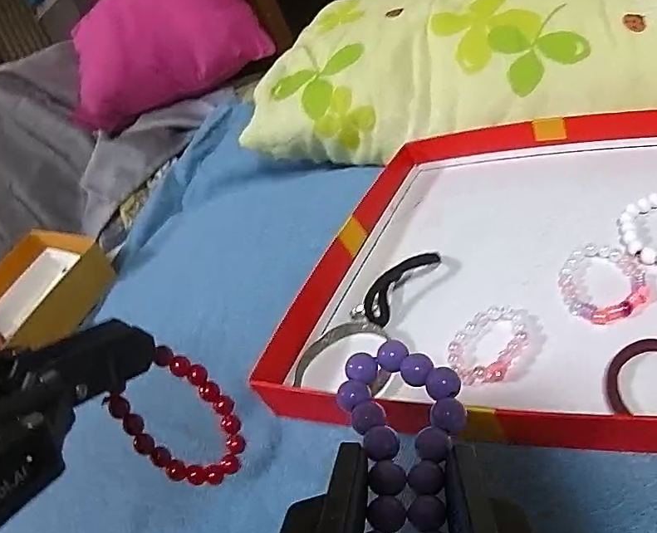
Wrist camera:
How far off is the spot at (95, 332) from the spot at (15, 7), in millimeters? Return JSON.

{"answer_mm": 4940}

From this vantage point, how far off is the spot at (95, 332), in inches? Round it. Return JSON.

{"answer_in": 7}

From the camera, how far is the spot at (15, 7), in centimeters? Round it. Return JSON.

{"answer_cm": 351}

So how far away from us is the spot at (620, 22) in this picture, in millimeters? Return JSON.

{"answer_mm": 330}

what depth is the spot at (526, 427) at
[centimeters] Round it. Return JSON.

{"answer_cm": 19}

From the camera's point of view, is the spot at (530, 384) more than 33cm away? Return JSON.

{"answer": false}

